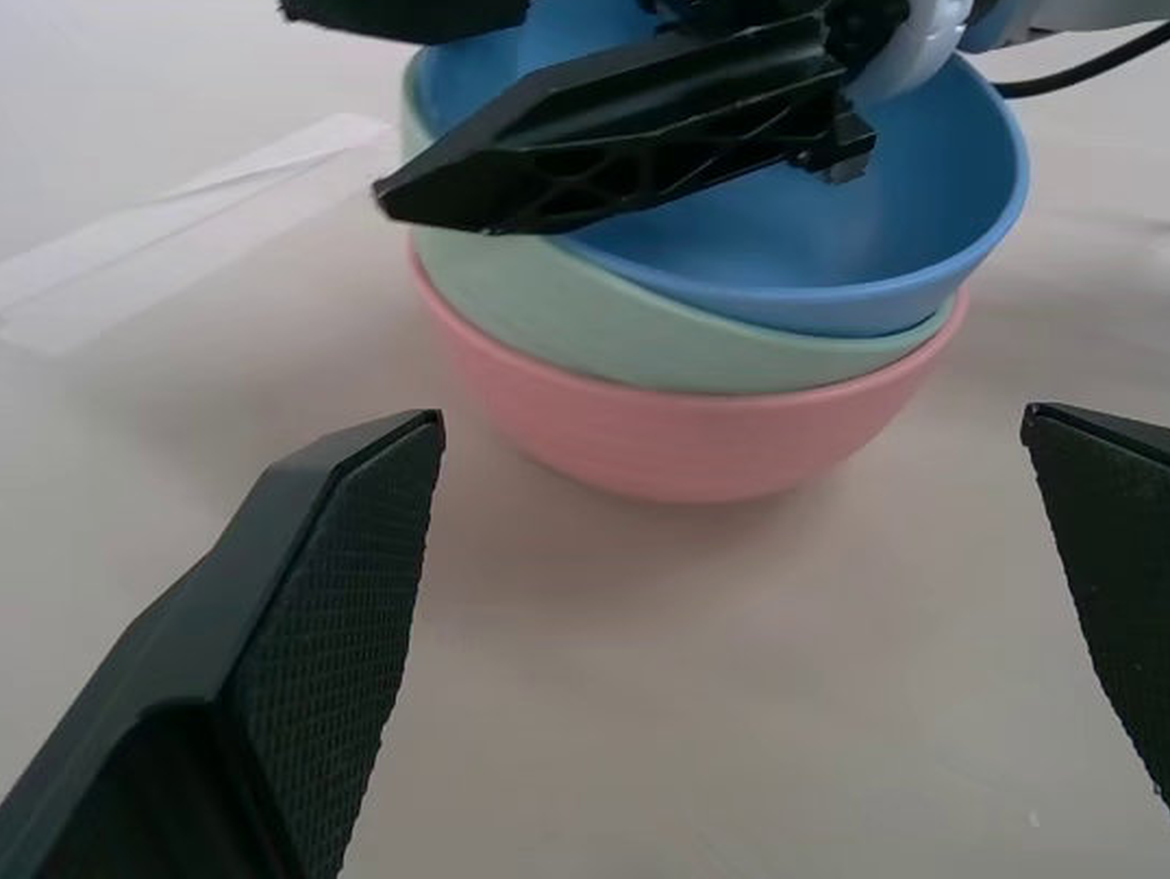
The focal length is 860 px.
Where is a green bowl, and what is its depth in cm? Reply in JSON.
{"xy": [549, 303], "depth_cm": 16.0}
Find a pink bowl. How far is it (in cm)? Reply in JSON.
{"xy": [649, 444], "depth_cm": 18.0}
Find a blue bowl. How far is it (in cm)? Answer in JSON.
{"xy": [775, 249], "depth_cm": 23.4}
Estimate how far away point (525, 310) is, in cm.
16.5
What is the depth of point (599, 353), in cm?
16.4
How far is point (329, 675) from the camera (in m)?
0.068
